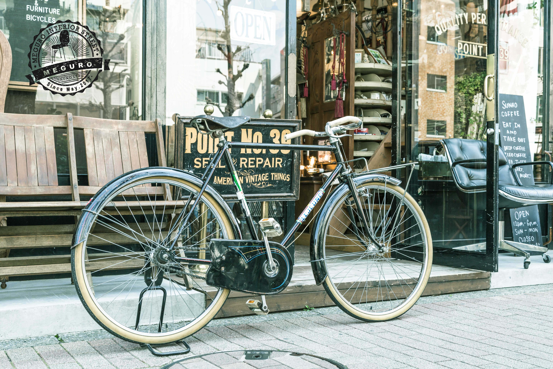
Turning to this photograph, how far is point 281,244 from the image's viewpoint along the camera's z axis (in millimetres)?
2750

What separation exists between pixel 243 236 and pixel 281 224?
1.19m

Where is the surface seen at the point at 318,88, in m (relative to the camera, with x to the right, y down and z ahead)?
(0.64, -1.46, 7.54)

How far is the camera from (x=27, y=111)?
11.7ft

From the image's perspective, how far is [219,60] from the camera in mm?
4062

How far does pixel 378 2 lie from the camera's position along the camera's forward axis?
25.8 ft

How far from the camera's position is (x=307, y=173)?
7.08 metres

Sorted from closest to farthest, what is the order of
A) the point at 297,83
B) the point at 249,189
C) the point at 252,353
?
the point at 252,353
the point at 249,189
the point at 297,83

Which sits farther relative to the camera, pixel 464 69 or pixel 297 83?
pixel 297 83

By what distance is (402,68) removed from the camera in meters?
4.65

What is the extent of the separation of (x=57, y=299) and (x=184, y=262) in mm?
897

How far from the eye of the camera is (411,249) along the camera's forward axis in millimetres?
4555

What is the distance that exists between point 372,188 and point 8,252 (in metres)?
2.32

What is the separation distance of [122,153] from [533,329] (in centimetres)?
287

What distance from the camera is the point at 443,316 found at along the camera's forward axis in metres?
3.23

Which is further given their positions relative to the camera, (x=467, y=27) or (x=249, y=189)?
(x=467, y=27)

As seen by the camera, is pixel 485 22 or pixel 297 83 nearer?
pixel 485 22

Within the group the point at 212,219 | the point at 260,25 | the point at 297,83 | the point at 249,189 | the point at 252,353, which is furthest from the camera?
the point at 297,83

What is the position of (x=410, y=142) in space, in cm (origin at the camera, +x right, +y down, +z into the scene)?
(125, -39, 465)

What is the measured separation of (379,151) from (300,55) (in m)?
2.80

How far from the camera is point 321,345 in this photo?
260 cm

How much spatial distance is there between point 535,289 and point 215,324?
2.79 meters

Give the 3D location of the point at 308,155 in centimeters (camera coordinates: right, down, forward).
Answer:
(46, -42, 724)
